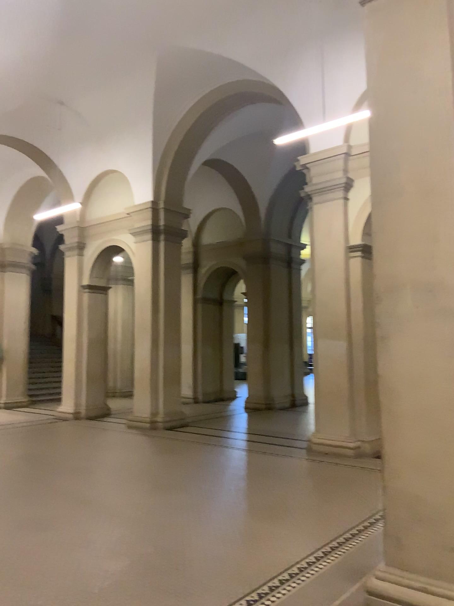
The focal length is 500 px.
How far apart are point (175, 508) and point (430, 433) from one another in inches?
113

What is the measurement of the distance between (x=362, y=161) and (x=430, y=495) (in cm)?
211

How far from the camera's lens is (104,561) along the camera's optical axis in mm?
3799

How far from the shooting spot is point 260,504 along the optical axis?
4988 millimetres

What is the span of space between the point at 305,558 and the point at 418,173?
2883 millimetres

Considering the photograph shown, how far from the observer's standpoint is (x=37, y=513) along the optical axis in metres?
4.79

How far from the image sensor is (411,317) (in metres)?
3.08

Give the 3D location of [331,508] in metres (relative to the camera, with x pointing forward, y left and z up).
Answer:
(4.83, -1.01, -2.04)

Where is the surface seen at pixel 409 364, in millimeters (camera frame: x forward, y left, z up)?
(3061, -1113, -414)

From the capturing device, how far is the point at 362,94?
133 inches

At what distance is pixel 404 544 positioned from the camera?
301 centimetres

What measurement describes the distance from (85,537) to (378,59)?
4306 mm

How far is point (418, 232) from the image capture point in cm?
308

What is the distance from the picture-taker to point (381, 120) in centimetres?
328

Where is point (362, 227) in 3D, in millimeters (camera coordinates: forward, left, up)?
(3334, -899, 458)

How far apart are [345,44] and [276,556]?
12.3 ft

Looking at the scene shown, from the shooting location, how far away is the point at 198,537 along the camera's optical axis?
4227 mm
